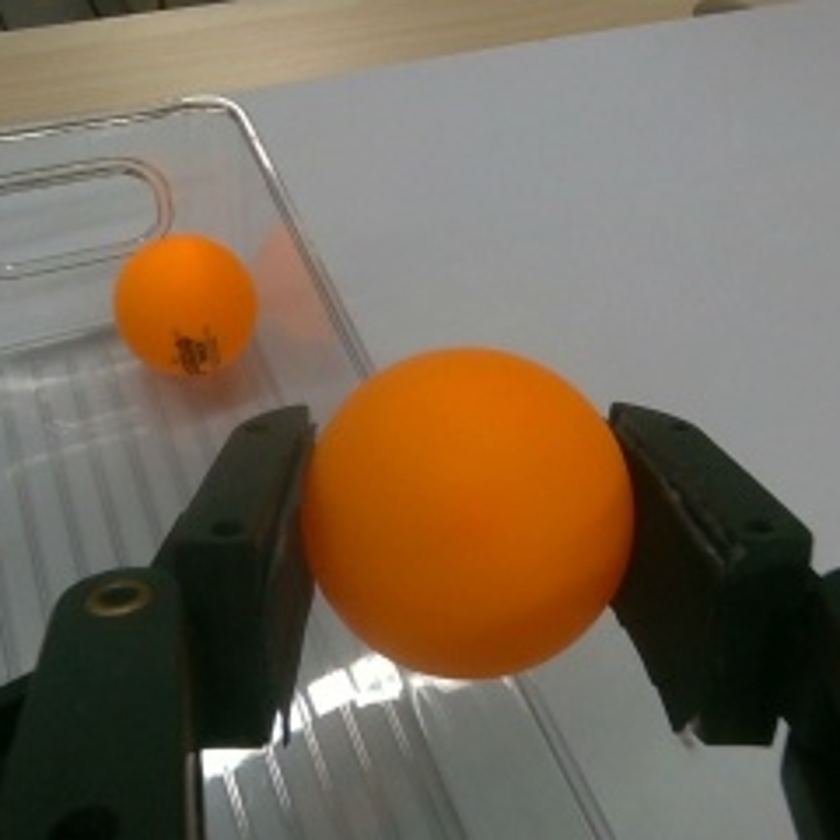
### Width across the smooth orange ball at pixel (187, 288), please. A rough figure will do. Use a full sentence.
For the smooth orange ball at pixel (187, 288), the width is 4 cm.

